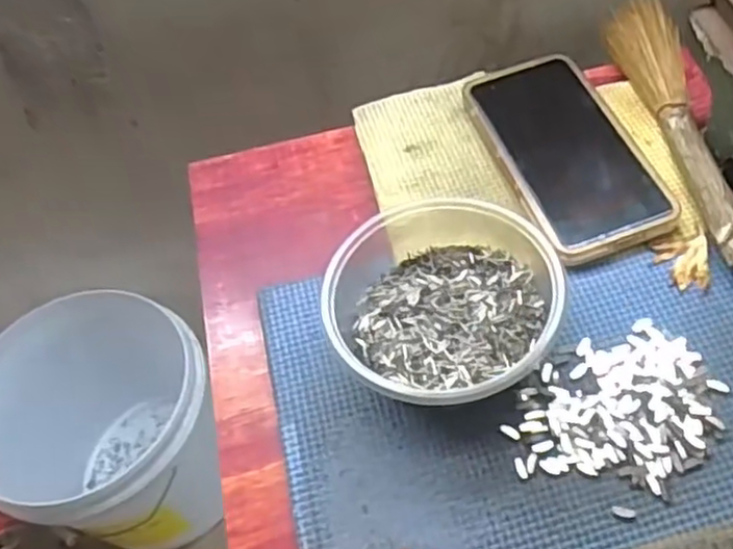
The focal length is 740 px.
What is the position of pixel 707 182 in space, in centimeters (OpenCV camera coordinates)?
(19.0, -5.2, 40.1)

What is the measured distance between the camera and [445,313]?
37.2 centimetres

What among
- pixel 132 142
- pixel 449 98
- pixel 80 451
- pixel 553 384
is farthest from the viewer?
pixel 80 451

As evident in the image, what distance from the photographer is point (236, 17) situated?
0.671 metres

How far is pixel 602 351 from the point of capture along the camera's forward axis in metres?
0.366

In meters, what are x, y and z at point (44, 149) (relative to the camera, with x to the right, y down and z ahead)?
(-0.319, -0.124, 0.784)

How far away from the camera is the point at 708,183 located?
400 mm

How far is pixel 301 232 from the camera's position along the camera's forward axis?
1.532 ft

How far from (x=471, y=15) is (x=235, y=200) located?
29.4 centimetres

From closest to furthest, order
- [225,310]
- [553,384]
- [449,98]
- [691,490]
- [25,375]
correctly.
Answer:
[691,490] → [553,384] → [225,310] → [449,98] → [25,375]

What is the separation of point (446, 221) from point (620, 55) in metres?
0.204

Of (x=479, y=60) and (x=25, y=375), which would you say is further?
(x=25, y=375)

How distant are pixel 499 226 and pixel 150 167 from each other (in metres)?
0.504

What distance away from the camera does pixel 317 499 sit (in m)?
0.350

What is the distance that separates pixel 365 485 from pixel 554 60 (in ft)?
1.003

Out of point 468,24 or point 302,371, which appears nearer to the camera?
point 302,371

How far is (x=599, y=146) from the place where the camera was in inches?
17.19

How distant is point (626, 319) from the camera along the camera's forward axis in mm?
376

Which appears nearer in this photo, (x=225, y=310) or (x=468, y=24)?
(x=225, y=310)

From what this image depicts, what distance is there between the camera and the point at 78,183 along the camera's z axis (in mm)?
837

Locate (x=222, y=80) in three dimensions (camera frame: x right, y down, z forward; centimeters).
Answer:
(-13.4, -18.1, 72.4)

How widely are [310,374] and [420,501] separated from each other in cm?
9.1

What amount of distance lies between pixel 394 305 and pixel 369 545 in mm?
120
